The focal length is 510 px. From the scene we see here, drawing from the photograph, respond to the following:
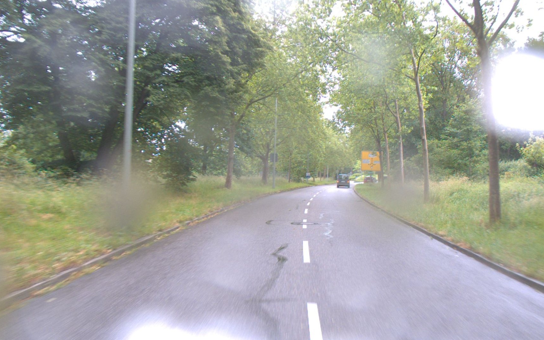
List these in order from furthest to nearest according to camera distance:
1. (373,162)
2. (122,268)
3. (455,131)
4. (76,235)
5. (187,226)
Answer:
(373,162)
(455,131)
(187,226)
(76,235)
(122,268)

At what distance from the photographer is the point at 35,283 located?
6711 millimetres

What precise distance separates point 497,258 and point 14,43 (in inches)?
707

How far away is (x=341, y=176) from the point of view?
234ft

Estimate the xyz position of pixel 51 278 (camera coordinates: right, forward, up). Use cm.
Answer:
(-298, 701, -139)

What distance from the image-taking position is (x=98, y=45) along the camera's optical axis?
20948mm

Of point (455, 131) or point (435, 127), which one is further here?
point (435, 127)

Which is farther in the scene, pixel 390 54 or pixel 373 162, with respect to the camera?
pixel 373 162

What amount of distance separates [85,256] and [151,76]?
14.8 metres

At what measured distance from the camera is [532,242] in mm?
10380

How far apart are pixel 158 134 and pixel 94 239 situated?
65.3ft

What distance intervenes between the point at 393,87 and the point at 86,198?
67.1ft

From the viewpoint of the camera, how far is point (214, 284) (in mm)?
6970

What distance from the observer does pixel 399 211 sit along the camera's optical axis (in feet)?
68.9

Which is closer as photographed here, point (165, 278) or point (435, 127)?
point (165, 278)

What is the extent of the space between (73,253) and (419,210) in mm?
13928

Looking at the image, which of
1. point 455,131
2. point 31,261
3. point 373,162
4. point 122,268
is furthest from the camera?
point 373,162

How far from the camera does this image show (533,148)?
32.8 m

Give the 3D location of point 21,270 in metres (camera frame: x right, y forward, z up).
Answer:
(-3.24, 6.72, -1.24)

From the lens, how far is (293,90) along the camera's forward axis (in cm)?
3559

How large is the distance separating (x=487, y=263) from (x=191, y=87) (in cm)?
1526

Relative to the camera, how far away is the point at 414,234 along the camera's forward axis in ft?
45.7

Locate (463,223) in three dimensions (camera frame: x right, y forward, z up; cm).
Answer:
(557, 1484, -150)
